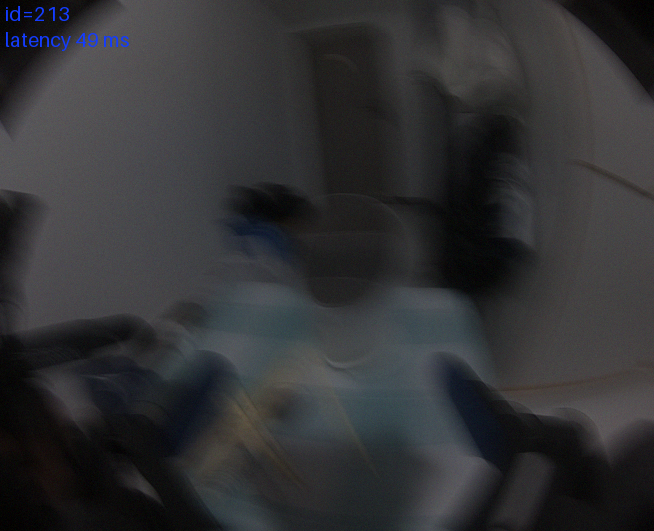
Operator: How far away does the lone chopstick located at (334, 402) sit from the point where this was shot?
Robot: about 257 mm
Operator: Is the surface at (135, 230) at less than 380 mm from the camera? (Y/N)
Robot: N
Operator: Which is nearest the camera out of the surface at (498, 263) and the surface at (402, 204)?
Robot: the surface at (498, 263)
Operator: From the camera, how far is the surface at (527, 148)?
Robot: about 351 mm
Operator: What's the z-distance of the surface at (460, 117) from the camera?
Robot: about 834 mm
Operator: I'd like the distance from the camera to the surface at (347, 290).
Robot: about 254 mm
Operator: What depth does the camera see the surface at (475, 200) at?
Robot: about 469 mm
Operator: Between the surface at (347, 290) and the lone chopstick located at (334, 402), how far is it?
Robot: about 126 mm
